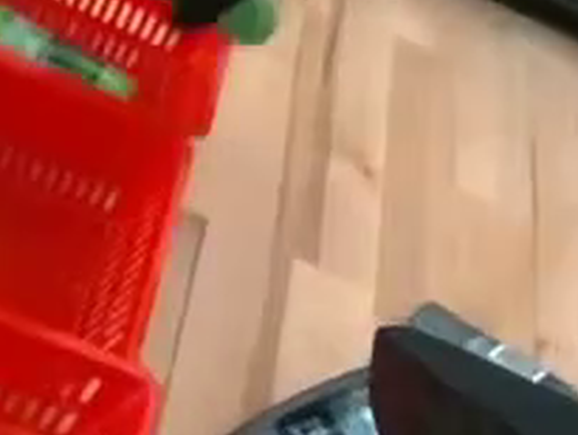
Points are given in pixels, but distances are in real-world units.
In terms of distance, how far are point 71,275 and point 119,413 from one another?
3.61 inches

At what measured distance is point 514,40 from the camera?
64.8cm

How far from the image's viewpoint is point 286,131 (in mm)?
492

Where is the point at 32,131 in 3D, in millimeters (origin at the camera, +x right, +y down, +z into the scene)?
(-107, -36, 369)

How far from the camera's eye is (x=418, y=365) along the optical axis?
100 millimetres

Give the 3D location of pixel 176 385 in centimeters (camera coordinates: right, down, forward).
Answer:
(-4.7, 6.9, 37.5)

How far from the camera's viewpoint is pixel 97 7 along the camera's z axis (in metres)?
0.455

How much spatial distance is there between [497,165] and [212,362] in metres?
0.244

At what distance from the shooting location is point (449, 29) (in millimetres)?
620

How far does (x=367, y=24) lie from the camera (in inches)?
22.97

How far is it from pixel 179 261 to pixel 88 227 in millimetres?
44

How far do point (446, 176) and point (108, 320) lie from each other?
9.91 inches

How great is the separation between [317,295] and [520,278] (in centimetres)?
12.8

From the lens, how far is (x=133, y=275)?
1.120 feet

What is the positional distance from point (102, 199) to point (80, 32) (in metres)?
0.118

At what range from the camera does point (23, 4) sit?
452 mm

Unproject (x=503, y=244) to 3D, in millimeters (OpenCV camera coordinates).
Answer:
(109, 14, 520)

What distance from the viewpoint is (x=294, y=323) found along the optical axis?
42.2 centimetres
